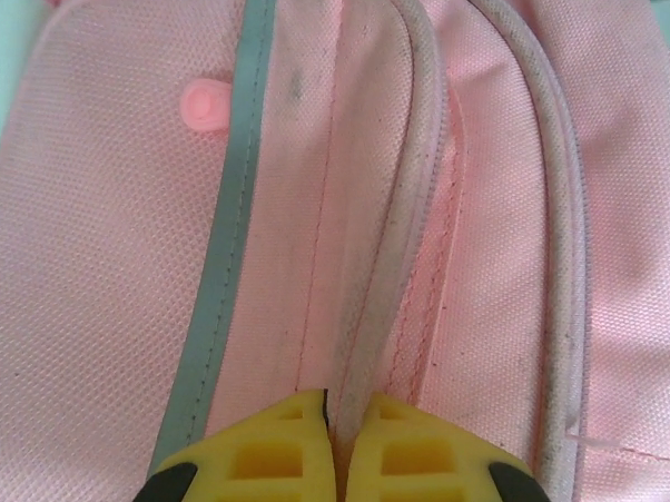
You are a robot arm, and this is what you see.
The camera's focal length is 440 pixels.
The depth of point (544, 249) is 11 cm.
In terms of distance to the camera, between point (191, 316) and point (163, 492) the larger belongs to point (191, 316).
Point (511, 321) and point (365, 383) are 4 cm apart.
The depth gap between point (365, 383) and the farther point (29, 245) is 4 cm.
The camera is separated from point (511, 321) by 10 cm.
The distance between the lens and point (637, 356) is 11 cm.
The distance from point (637, 356) to point (163, 492) is 11 cm.
The vector from point (191, 316) to point (544, 249) has a length of 9 cm.
